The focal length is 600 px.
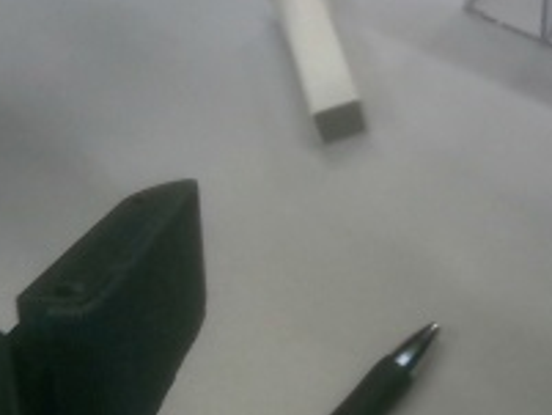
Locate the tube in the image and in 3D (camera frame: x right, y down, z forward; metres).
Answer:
(322,67), at (0.018, -0.052, 0.219)

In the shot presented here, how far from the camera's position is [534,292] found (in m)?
0.170

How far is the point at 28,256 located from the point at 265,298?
0.096 m

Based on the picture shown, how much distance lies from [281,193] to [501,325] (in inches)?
3.54

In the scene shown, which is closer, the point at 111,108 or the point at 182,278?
the point at 182,278

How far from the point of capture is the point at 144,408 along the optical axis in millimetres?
77

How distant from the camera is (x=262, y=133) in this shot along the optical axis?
0.781 feet

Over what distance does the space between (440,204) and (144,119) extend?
0.134 metres

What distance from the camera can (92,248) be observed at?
0.077 m

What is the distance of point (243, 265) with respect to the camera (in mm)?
207

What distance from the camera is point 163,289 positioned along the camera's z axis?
0.081 metres

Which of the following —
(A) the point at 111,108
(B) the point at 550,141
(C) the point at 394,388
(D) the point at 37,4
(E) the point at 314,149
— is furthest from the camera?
(D) the point at 37,4

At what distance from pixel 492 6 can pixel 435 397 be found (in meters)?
0.155

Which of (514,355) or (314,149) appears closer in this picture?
(514,355)

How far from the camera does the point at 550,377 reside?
15.6 centimetres

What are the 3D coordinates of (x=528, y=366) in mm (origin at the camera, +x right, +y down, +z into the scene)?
(70, 44, 160)

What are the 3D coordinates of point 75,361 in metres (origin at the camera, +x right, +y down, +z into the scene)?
(-0.021, 0.016, 0.067)

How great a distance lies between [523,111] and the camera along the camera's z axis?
0.207 m
